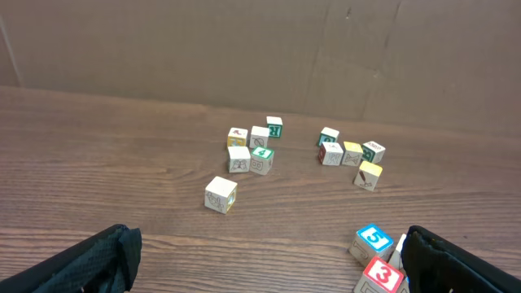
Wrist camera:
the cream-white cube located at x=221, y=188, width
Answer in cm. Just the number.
4
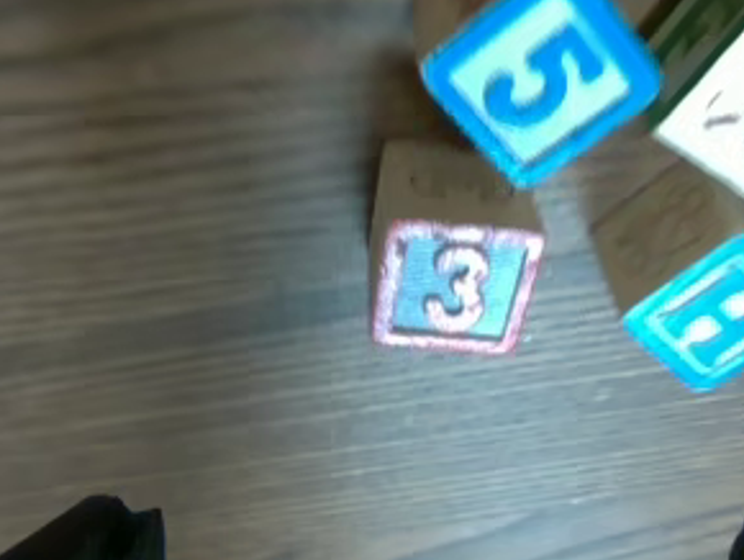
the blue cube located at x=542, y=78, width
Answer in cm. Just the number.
3
